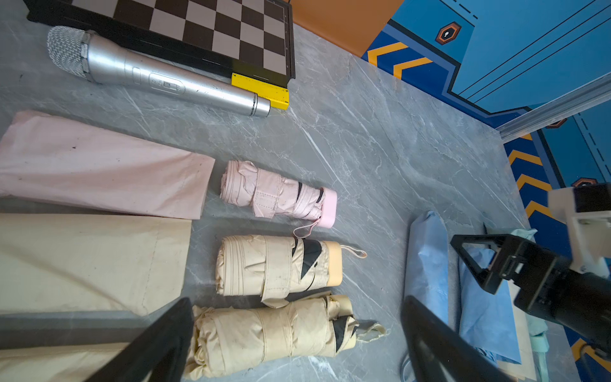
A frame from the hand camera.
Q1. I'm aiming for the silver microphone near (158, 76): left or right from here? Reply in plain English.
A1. In this image, the silver microphone near (158, 76) sits on the gripper's left.

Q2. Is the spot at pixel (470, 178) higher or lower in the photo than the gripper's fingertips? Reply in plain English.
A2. In the photo, the spot at pixel (470, 178) appears higher than the gripper's fingertips.

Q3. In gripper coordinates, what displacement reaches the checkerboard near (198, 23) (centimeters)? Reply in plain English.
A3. The fingertips will meet the checkerboard near (198, 23) after a gripper-frame move of 13.7 cm left, 14.4 cm up and 29.4 cm forward.

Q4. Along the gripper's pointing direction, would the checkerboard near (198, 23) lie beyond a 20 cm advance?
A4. yep

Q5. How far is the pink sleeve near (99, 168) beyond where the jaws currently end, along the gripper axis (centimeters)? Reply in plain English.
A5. The gripper's remaining advance to be level with the pink sleeve near (99, 168) is 13.9 cm.

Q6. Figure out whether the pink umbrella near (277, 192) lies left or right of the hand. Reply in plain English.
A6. In the photo, the pink umbrella near (277, 192) is found to the left of the gripper.

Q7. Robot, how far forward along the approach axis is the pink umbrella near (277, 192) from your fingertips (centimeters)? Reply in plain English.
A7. The remaining forward travel before the fingers are even with the pink umbrella near (277, 192) is 17.0 cm.

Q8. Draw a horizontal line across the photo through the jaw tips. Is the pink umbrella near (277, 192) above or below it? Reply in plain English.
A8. In the photo, the pink umbrella near (277, 192) is above the jaw tips.

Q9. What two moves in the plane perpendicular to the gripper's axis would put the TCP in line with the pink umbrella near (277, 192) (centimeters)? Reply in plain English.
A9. The in-plane displacement from the gripper axis to the pink umbrella near (277, 192) amounts to 2.6 cm left and 3.6 cm down.

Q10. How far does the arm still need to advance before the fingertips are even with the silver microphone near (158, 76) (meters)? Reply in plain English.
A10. The approach-axis offset between the TCP and the silver microphone near (158, 76) is 0.218 m.

